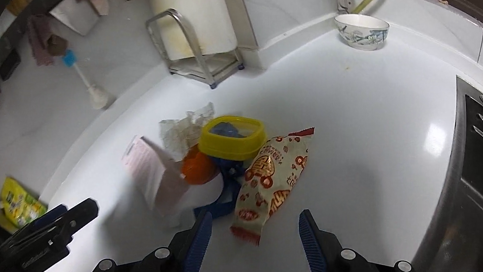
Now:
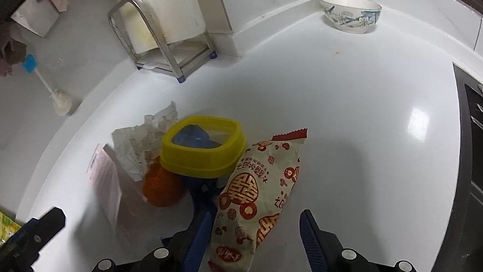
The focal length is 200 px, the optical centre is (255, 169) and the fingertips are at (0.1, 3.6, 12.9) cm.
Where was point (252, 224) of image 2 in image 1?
[268, 192]
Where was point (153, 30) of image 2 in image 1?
[190, 41]
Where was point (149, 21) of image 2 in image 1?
[188, 34]
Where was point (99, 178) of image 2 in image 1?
[137, 163]
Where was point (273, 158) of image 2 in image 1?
[287, 148]
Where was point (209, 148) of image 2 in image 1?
[239, 138]
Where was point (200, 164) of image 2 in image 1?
[231, 149]
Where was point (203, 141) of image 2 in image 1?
[233, 134]
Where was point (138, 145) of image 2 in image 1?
[180, 134]
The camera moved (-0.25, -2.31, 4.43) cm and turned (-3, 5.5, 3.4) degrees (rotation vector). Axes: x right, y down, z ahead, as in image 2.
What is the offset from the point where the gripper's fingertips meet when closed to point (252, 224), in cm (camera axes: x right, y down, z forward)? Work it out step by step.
Same point in image 1: (268, 192)
Lens distortion: small
Without the rotation = (268, 192) rotated by (3, -5.5, -3.4) degrees = (250, 181)
Disparity in y = 181 - 224 = -43 px
Pixels from centre = 181 - 169 = 12 px
Depth = (focal length × move down - pixels from centre × move ahead) / disparity = (200 × (-2.31) - 12 × 4.43) / (-43) = (-462 - 53.16) / (-43) = -515.16 / (-43) = 12.0 cm
Right of the camera = (x - centre x) × depth / focal length = (252 - 255) × 12.0 / 200 = -0.2 cm
Down from the camera = (y - centre y) × depth / focal length = (224 - 169) × 12.0 / 200 = 3.3 cm
From the fingertips = (right, down, depth) - fingertips = (-0.2, 3.3, 12.0) - (0.1, 3.6, 12.9) = (-0.3, -0.3, -0.9) cm
Between the fingers? yes
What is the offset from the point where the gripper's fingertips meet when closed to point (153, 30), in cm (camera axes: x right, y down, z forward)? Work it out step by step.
Same point in image 1: (190, 41)
Lens distortion: too large to triangulate
Depth ≈ 18.9 cm
Right of the camera ≈ -13.4 cm
Down from the camera ≈ -18.2 cm
From the fingertips = (right, down, depth) - fingertips = (-13.4, -18.2, 18.9) - (0.1, 3.6, 12.9) = (-13.5, -21.8, 6.0) cm
Between the fingers? no
